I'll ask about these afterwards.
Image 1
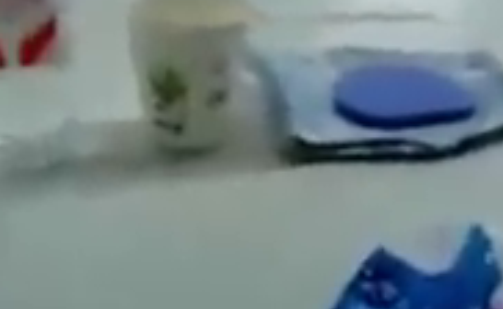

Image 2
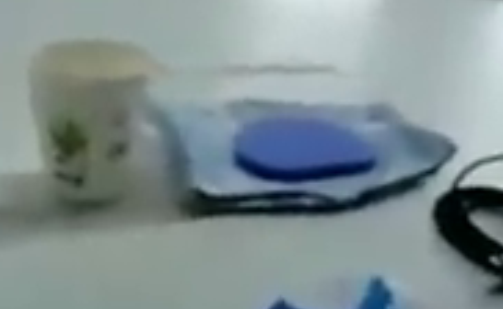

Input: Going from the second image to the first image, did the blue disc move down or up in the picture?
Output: Up.
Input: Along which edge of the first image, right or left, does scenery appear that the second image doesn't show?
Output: Left.
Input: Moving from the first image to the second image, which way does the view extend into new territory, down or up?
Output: Up.
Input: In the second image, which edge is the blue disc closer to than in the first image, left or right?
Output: Left.
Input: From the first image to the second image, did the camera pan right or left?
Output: Right.
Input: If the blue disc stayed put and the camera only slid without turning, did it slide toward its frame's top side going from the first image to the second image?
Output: Yes.
